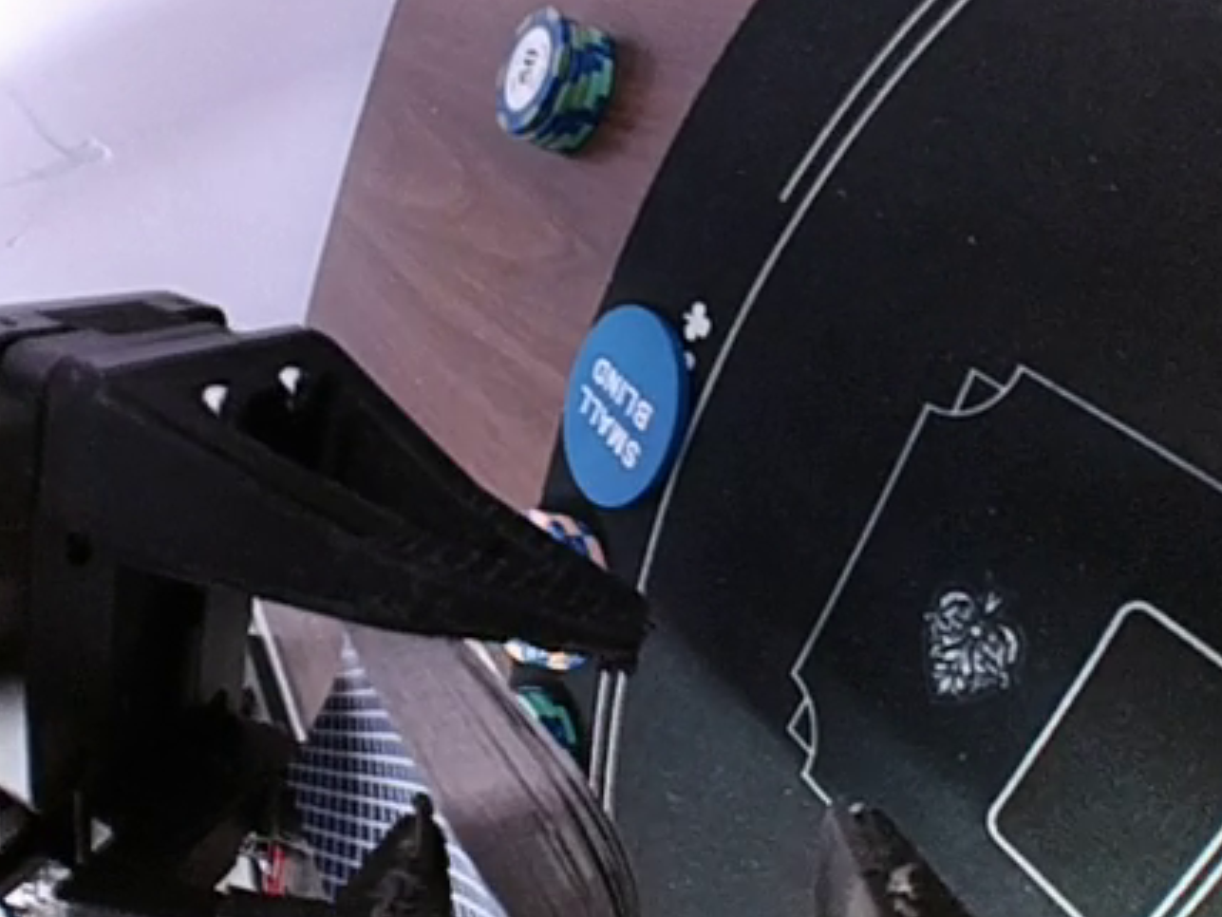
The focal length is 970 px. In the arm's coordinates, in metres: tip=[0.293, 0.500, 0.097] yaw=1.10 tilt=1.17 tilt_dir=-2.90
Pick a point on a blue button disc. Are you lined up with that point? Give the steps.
Blue button disc: pixel (625, 394)
Spot straight below the gripper: (639, 859)
Offset right in the image ≈ -0.098 m
Offset up in the image ≈ 0.088 m
Image right, in the arm's axes = (cos(yaw), sin(yaw)) = (cos(1.10), sin(1.10)) = (0.454, 0.891)
Image up, in the arm's axes = (-sin(yaw), cos(yaw)) = (-0.891, 0.454)
Move = offset right × image right + offset up × image up = -0.098 × (0.454, 0.891) + 0.088 × (-0.891, 0.454) = (-0.123, -0.047) m
Target = tip + move = (0.293, 0.500) + (-0.123, -0.047) = (0.170, 0.453) m
Length of the move = √((-0.123)² + (-0.047)²) = 0.132 m
Lined up (within 0.02 m)? 0.132 ≥ 0.02, so no
